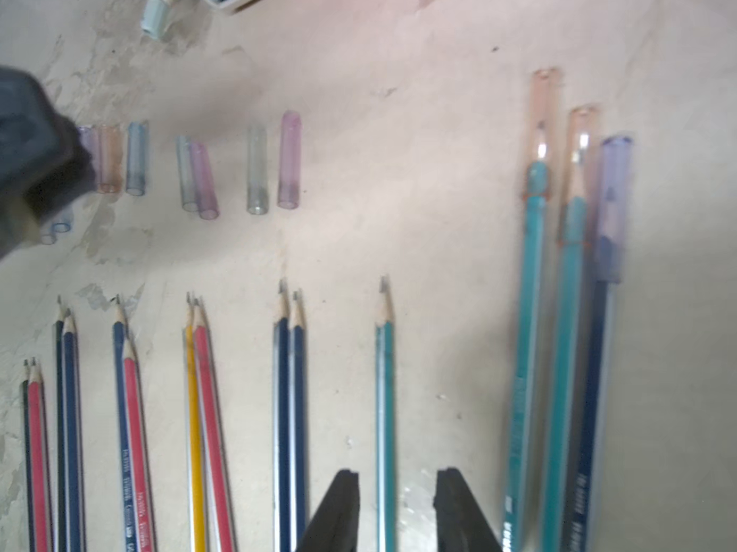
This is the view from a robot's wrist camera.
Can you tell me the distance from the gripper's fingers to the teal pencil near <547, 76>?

0.153 metres

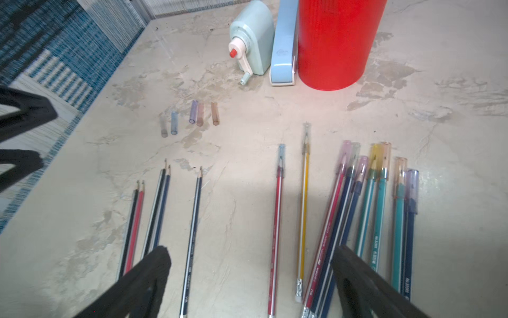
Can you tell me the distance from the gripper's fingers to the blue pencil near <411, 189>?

0.202 metres

